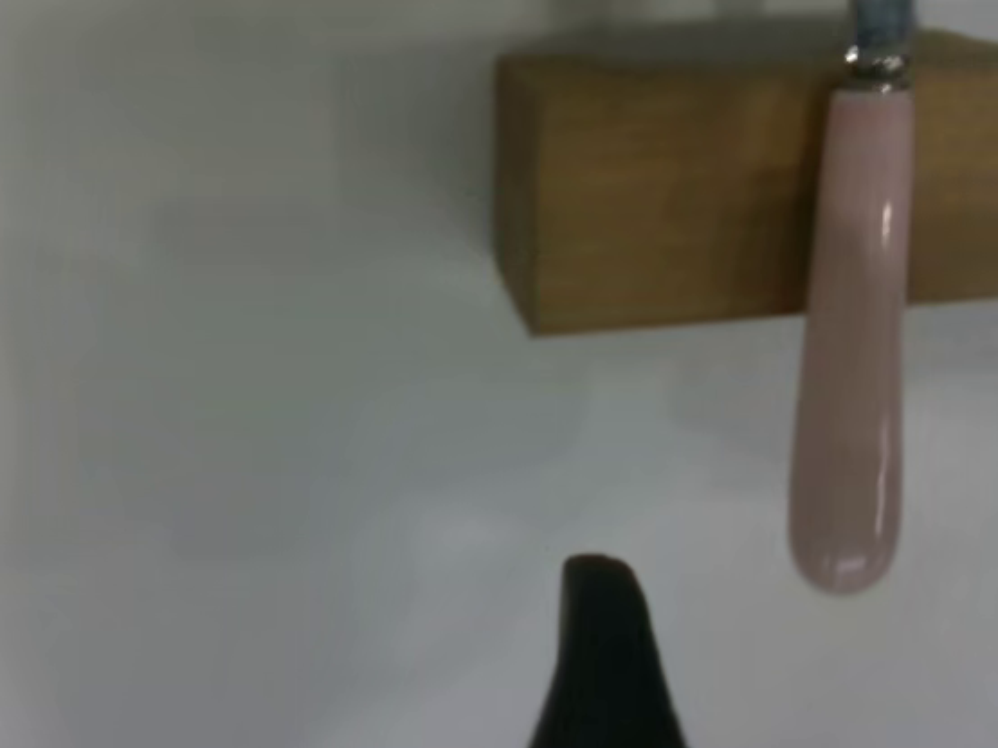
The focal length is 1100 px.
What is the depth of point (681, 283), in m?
0.142
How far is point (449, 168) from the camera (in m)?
0.169
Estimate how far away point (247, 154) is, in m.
0.166
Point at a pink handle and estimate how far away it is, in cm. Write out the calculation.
Location: (847, 444)
Opposite edges: (842, 592), (860, 93)
Apparent span = sqrt((860 - 842)^2 + (592 - 93)^2) = 499 px
Actual span: about 6.0 cm
Depth = focal length * actual span / apparent span = 1100 * 6.0 / 499 = 13.2 cm
